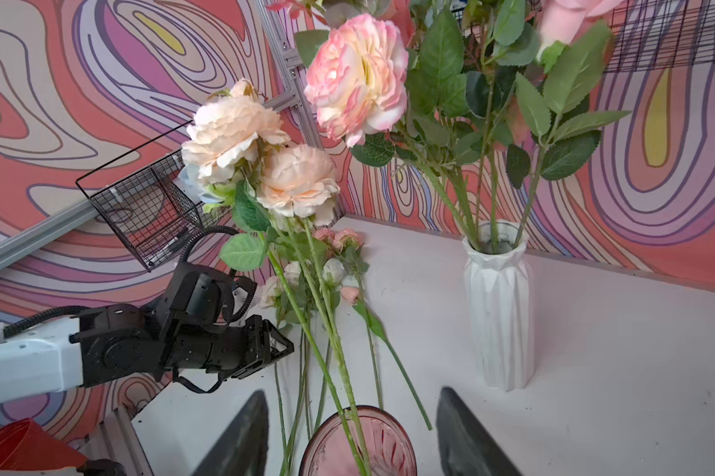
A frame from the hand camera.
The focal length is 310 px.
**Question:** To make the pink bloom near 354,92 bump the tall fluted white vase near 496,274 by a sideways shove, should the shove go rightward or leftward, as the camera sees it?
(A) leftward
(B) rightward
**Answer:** (B)

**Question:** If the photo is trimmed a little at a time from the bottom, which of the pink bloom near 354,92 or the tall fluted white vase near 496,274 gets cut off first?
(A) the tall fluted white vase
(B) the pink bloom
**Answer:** (A)

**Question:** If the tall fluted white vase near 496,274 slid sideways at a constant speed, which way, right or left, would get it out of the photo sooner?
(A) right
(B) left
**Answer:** (A)

